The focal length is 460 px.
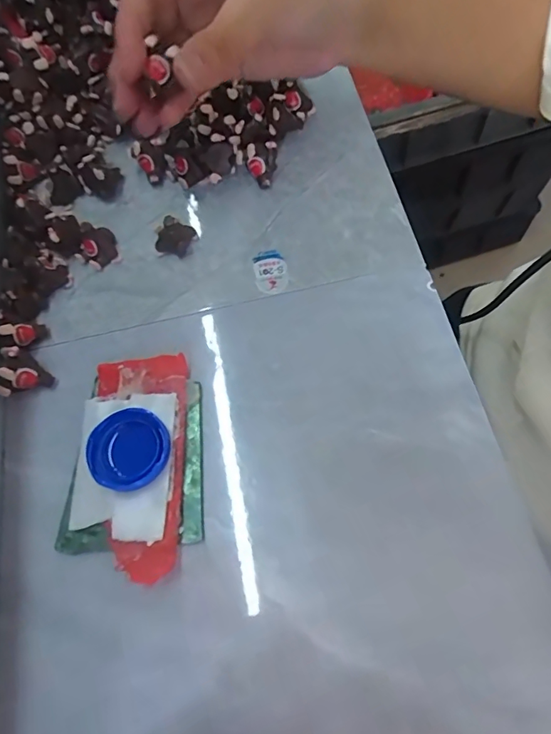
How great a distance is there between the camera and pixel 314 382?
23.5cm

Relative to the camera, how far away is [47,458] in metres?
0.237

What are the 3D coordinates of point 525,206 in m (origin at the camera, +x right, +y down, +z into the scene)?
(0.574, -0.367, 1.051)

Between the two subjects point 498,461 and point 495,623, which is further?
point 498,461

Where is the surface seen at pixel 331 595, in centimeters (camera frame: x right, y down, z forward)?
(2.4, 9.7, 19.7)

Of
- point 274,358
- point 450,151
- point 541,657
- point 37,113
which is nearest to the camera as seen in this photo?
point 541,657

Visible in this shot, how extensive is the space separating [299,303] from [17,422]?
0.528ft

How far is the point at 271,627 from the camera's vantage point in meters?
0.195

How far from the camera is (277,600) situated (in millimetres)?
198

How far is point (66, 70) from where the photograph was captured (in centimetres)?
29.0

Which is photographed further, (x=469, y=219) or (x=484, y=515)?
(x=469, y=219)

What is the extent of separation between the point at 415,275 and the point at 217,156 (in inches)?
5.53

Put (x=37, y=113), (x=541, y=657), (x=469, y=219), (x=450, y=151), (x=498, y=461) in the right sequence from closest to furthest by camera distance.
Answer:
(x=541, y=657) < (x=498, y=461) < (x=37, y=113) < (x=450, y=151) < (x=469, y=219)

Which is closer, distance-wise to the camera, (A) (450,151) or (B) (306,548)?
(B) (306,548)

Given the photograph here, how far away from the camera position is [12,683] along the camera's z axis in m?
0.192

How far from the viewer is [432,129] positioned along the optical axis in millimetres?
794

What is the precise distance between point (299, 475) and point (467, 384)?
0.307ft

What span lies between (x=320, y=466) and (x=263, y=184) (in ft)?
0.567

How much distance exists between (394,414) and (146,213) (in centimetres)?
19.4

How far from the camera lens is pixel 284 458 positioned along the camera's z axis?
0.727 feet

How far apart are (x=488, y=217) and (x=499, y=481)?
100.1 centimetres

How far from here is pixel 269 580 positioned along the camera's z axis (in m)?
0.201

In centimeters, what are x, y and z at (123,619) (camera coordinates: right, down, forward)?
(-6.5, 10.8, 19.9)
